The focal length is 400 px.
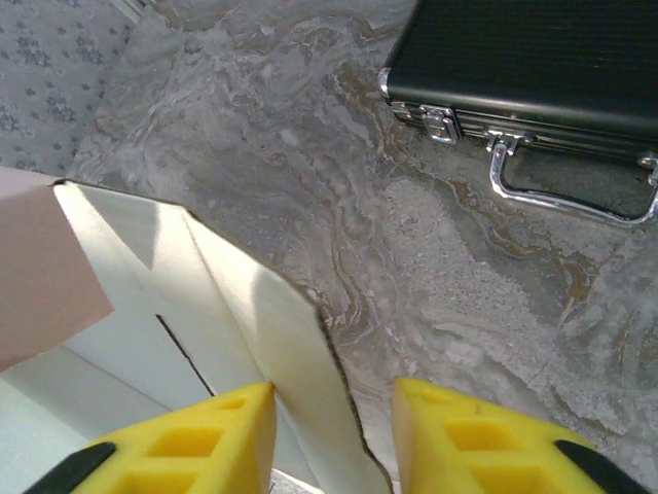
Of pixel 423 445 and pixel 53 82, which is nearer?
pixel 423 445

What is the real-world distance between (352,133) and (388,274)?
0.15 meters

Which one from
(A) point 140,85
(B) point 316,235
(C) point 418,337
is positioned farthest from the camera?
(A) point 140,85

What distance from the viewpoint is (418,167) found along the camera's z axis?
13.17 inches

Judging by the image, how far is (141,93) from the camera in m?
0.61

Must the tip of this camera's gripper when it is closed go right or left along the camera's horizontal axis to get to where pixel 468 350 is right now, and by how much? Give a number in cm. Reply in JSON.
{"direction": "right", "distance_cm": 9.3}

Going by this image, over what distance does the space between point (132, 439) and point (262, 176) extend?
14.66 inches

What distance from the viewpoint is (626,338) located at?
23.2cm

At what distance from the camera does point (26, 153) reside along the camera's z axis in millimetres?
629

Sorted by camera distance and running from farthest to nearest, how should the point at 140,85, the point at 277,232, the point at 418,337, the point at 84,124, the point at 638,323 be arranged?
1. the point at 84,124
2. the point at 140,85
3. the point at 277,232
4. the point at 418,337
5. the point at 638,323

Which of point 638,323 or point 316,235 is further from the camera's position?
point 316,235

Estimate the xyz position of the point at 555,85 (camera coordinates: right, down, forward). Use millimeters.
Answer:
(133, -95, 234)

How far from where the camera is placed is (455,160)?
320mm

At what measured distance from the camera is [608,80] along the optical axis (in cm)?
22.1

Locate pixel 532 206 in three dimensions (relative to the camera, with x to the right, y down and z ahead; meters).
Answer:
(0.142, -0.029, 0.281)

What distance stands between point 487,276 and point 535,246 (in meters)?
0.04

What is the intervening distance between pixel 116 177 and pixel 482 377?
21.04 inches

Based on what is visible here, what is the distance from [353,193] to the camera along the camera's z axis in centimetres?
35.8

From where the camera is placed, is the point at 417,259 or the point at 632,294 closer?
the point at 632,294

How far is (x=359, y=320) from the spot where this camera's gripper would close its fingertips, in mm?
226

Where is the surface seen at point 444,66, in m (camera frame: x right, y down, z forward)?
(0.079, -0.125, 0.275)

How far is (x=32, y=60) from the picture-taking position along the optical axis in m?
0.62

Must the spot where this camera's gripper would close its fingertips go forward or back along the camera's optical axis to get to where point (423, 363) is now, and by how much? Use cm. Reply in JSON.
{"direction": "forward", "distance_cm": 19.0}

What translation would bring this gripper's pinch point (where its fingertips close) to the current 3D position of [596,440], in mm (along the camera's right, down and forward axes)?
(149, 74, 131)

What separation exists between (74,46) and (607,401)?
0.84 metres

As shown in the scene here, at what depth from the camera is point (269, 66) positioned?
0.47m
